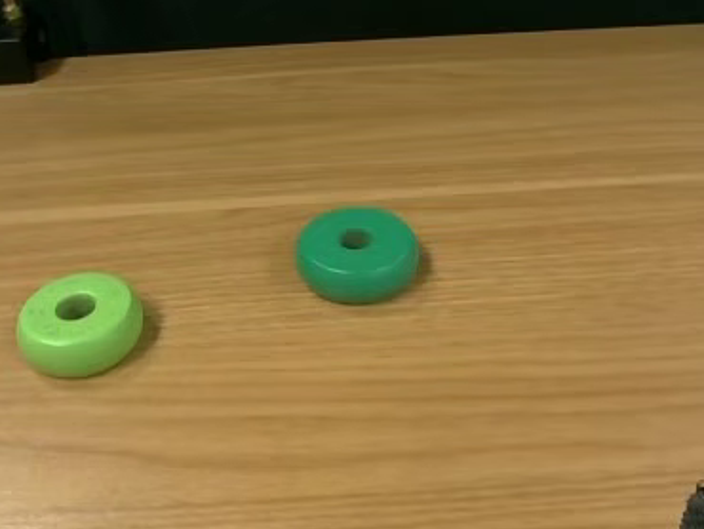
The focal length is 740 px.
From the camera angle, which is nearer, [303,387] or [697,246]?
[303,387]

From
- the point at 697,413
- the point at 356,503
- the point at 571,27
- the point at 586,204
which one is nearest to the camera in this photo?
the point at 356,503

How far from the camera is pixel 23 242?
0.39 metres

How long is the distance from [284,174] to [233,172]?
31mm

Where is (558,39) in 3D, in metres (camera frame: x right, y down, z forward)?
(0.163, -0.179, 0.590)

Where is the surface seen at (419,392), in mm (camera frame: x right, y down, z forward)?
(27, 52, 301)

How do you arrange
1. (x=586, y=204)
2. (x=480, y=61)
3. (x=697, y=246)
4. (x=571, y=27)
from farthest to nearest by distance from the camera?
1. (x=571, y=27)
2. (x=480, y=61)
3. (x=586, y=204)
4. (x=697, y=246)

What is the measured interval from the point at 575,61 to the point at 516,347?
0.31 metres

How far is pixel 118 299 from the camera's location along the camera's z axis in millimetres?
318

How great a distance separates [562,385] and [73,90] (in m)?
0.41

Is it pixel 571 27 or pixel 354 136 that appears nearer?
pixel 354 136

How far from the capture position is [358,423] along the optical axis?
0.29 metres

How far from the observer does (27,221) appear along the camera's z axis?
1.325 feet

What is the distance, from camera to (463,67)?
55.1cm

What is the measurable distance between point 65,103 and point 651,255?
400mm

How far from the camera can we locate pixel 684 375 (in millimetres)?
307

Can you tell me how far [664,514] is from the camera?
25.7cm

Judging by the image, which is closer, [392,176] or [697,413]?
[697,413]

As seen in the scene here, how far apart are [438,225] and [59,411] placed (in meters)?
0.21

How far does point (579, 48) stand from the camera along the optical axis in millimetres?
575

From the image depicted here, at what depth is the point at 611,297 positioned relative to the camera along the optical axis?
13.61 inches

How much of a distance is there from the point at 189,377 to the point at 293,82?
292 millimetres

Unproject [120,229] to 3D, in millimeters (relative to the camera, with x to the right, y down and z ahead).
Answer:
(-125, -19, 395)
